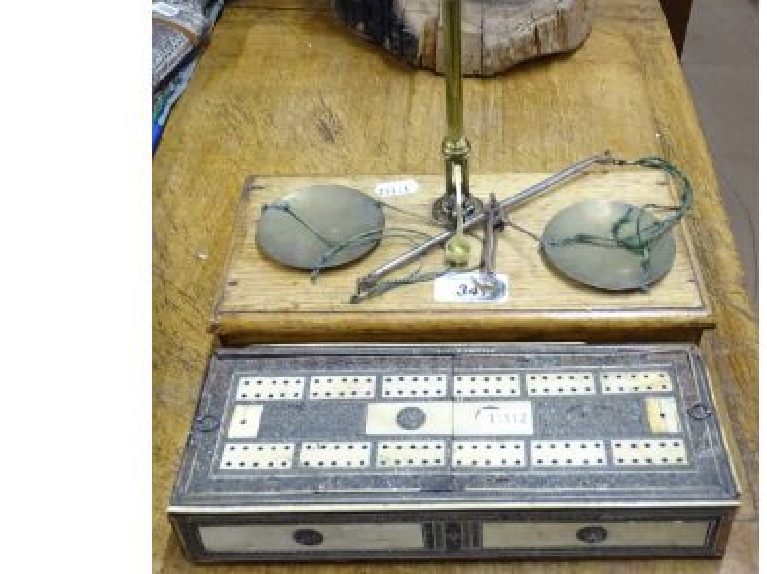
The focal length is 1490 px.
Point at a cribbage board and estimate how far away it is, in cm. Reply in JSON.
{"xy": [454, 454], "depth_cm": 84.4}
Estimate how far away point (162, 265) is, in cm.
104.2
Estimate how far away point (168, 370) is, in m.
0.968
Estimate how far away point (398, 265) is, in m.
0.933
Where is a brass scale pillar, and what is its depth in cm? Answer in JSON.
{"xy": [452, 49], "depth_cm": 88.5}
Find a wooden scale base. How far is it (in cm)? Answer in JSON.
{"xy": [423, 304], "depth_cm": 91.7}
